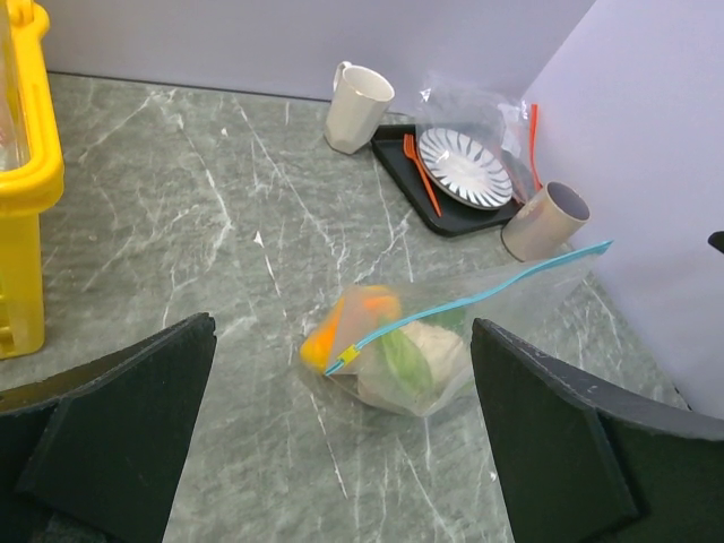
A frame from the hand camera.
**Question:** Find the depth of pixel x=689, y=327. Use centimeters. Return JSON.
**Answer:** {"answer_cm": 73.0}

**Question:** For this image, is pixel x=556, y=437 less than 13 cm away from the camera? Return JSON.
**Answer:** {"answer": true}

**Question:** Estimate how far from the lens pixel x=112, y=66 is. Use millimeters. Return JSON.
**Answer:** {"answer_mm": 614}

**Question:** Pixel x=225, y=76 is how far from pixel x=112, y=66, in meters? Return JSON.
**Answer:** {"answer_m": 0.158}

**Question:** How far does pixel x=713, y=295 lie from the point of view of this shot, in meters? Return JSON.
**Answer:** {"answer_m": 0.699}

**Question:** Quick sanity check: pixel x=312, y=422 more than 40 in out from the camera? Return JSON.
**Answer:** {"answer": false}

